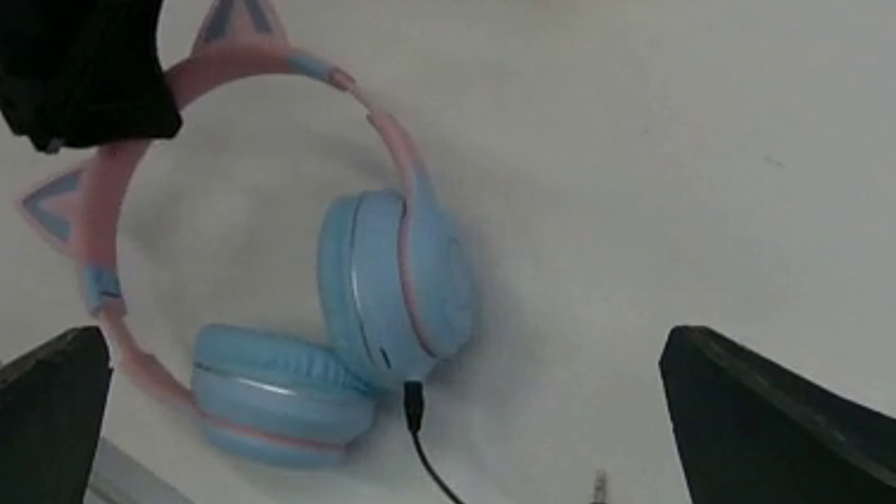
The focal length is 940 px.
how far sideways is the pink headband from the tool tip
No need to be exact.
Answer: left by 68 mm
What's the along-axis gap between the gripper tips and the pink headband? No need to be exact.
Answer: 272 mm
